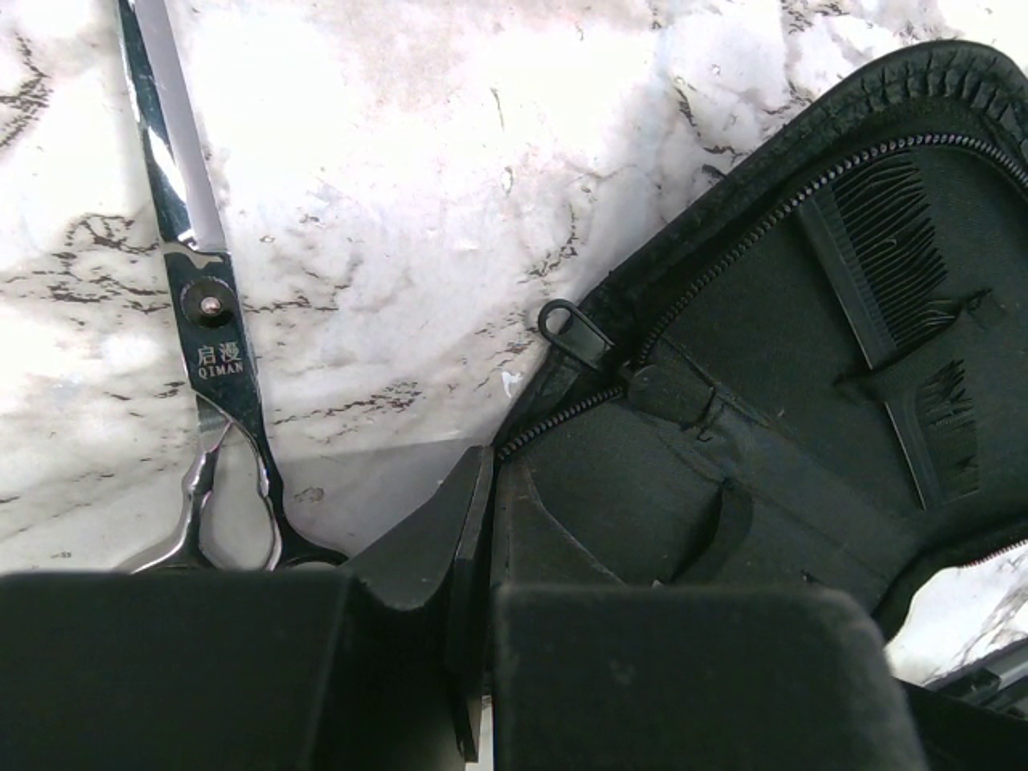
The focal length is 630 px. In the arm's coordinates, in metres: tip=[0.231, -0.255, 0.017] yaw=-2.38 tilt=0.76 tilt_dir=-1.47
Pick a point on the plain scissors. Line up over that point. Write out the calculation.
Plain scissors: at (198, 264)
Spot straight below the gripper: (483, 466)
Error right in the image ~ -0.056 m
Error up in the image ~ 0.051 m
Image right, in the arm's axes = (cos(yaw), sin(yaw)) = (cos(-2.38), sin(-2.38)) = (-0.724, -0.690)
Image up, in the arm's axes = (-sin(yaw), cos(yaw)) = (0.690, -0.724)
Move = error right * image right + error up * image up = -0.056 * (-0.724, -0.690) + 0.051 * (0.690, -0.724) = (0.076, 0.002) m
Goal = tip + move = (0.231, -0.255) + (0.076, 0.002) = (0.307, -0.253) m
Length of the move = sqrt(0.076**2 + 0.002**2) = 0.076 m
Lined up already (within 0.02 m)? 0.076 >= 0.02, so no
